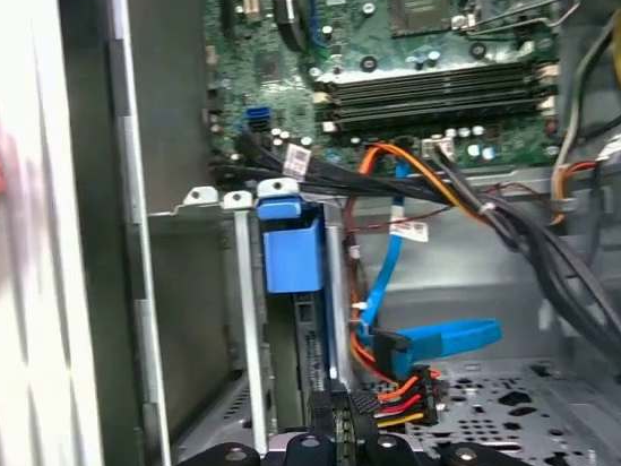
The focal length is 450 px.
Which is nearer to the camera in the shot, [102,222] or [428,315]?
[102,222]

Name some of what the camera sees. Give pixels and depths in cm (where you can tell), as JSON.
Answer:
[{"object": "disk", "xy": [293, 252], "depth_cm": 18.8}, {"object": "flat blue data cable", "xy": [450, 338]}]

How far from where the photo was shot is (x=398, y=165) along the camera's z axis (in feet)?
0.936

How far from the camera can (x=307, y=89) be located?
327mm

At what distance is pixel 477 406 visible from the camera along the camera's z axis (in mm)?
274

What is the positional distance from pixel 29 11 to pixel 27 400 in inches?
13.23

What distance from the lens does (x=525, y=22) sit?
0.296 metres

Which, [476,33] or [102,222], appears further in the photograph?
[476,33]

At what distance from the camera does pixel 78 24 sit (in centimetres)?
18.1

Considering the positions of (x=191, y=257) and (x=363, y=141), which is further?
(x=363, y=141)

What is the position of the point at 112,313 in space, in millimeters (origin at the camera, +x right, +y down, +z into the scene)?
(-81, 33, 183)

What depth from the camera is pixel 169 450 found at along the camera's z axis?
190mm

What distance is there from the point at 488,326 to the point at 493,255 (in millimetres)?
151

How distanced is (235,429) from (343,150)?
0.196 m

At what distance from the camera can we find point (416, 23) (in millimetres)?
314

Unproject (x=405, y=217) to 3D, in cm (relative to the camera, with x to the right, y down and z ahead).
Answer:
(5.8, -0.9, 27.7)

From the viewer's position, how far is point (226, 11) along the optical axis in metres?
0.328

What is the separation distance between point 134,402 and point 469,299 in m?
0.243
